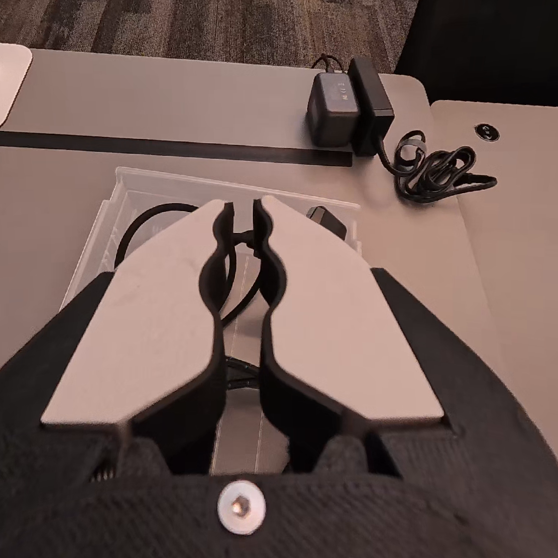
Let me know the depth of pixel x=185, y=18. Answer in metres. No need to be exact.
1.62 metres.
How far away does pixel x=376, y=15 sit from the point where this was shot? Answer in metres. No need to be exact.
1.78 metres.
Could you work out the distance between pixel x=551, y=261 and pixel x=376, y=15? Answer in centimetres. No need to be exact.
178 centimetres.
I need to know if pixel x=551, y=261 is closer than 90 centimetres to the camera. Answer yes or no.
Yes.
